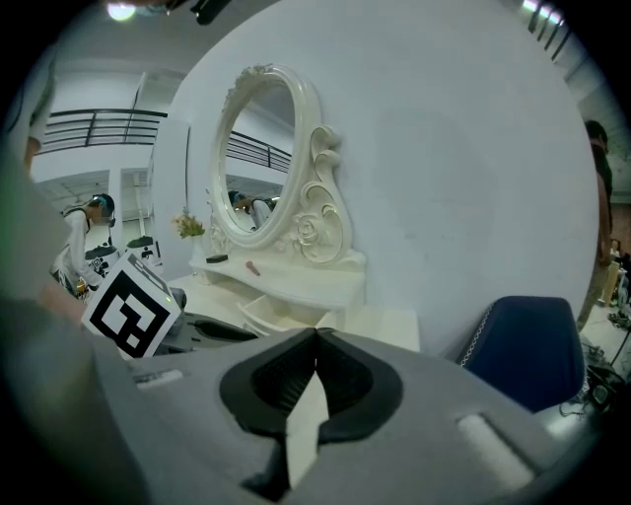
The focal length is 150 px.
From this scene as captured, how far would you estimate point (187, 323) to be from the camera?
13.3cm

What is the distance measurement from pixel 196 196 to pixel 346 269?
39.74 inches

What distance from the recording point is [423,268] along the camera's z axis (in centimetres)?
27.0

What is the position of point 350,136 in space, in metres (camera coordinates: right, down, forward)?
(0.077, -0.267, 0.290)

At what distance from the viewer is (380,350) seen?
0.228 ft

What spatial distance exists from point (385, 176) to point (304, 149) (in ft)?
0.627

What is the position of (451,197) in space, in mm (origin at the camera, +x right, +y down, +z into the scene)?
(258, -104, 220)

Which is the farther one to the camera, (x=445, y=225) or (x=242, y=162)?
(x=242, y=162)

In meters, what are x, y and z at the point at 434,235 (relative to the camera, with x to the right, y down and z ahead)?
(0.232, -0.033, 0.250)

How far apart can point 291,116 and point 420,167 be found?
1.239 feet

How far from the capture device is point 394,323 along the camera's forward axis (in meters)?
0.273

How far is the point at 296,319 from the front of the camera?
0.289 metres

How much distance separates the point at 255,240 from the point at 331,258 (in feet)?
0.860

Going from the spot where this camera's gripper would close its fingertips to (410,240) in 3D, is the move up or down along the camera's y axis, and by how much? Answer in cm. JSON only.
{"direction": "up", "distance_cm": 7.7}

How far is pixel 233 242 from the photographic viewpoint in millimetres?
530

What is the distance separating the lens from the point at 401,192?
267 mm

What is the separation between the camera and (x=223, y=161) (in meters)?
0.551

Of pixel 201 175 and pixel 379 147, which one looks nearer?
pixel 379 147

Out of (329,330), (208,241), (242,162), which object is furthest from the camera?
(208,241)

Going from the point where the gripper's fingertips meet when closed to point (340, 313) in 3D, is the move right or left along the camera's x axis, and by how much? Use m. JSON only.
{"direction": "right", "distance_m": 0.044}

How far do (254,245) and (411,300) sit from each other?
462mm

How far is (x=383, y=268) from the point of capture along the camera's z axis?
31.4 cm

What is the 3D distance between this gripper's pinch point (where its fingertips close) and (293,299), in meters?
0.130

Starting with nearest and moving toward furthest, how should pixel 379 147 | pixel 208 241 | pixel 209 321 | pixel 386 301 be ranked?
pixel 209 321
pixel 379 147
pixel 386 301
pixel 208 241

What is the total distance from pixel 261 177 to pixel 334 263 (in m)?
0.380

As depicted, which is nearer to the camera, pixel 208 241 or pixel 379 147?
pixel 379 147

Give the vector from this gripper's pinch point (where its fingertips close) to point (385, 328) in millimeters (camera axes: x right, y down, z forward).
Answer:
(144, 100, 155)
